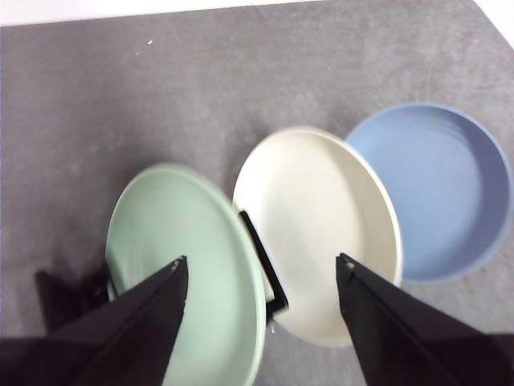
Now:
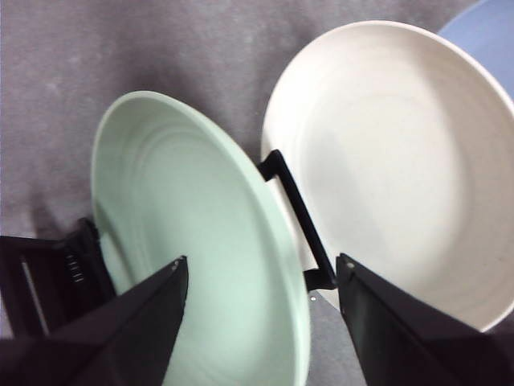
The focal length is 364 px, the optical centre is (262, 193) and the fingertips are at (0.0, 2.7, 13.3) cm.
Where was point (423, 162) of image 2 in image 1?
[340, 218]
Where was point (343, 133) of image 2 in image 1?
[289, 199]
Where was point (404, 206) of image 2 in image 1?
[331, 247]
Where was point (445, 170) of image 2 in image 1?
[352, 224]
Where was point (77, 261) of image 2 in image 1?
[89, 298]
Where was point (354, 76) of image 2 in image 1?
[294, 163]
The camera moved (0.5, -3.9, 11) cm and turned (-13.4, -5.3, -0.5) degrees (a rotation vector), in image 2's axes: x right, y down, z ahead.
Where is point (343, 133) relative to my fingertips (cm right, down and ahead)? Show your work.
Same point in image 1: (289, 199)
Lens distortion: small
Without the rotation = (289, 199) rotated by (13.4, 5.3, 0.5) degrees = (325, 113)
Shift in y = 113 - 133 = -20 px
Pixels from centre = 113 - 193 = -80 px
Depth = (focal length × move down - pixels from centre × move ahead) / shift = (364 × (-3.9) - (-80) × 11) / (-20) = (-1419.6 - (-880)) / (-20) = -539.6 / (-20) = 27.0 cm
Right of the camera = (x - centre x) × depth / focal length = (343 - 262) × 27.0 / 364 = 6.0 cm
Down from the camera = (y - centre y) × depth / focal length = (133 - 193) × 27.0 / 364 = -4.5 cm
Offset = (right, down, depth) - fingertips = (6.0, -4.5, 27.0) - (0.0, 2.7, 13.3) = (6.0, -7.2, 13.7) cm
Is that point where the fingertips would close? no
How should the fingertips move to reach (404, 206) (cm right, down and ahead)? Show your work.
Same point in image 1: (331, 247)
Lens distortion: small
Without the rotation = (331, 247) rotated by (13.4, 5.3, 0.5) degrees = (366, 162)
Shift in y = 162 - 206 = -44 px
Pixels from centre = 162 - 193 = -31 px
Depth = (focal length × move down - pixels from centre × move ahead) / shift = (364 × (-3.9) - (-31) × 11) / (-44) = (-1419.6 - (-341)) / (-44) = -1078.6 / (-44) = 24.5 cm
Right of the camera = (x - centre x) × depth / focal length = (404 - 262) × 24.5 / 364 = 9.6 cm
Down from the camera = (y - centre y) × depth / focal length = (206 - 193) × 24.5 / 364 = 0.9 cm
Offset = (right, down, depth) - fingertips = (9.6, 0.9, 24.5) - (0.0, 2.7, 13.3) = (9.6, -1.8, 11.2) cm
Is that point where the fingertips would close? no
